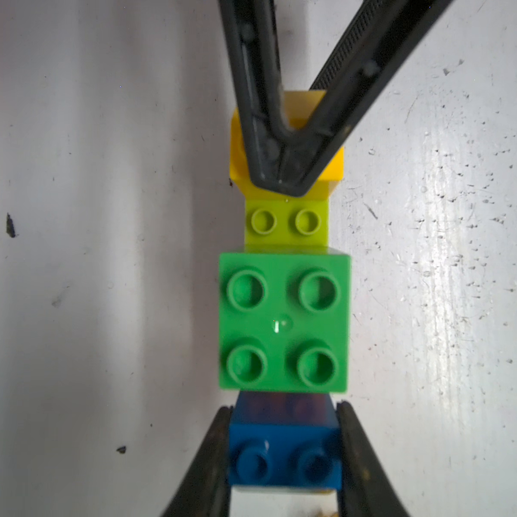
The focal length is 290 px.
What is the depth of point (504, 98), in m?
0.17
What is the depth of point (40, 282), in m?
0.17
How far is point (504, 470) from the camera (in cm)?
16.0
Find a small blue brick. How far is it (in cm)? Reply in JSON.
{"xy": [285, 440], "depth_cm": 7.4}
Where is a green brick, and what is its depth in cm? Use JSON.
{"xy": [285, 288], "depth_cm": 7.7}
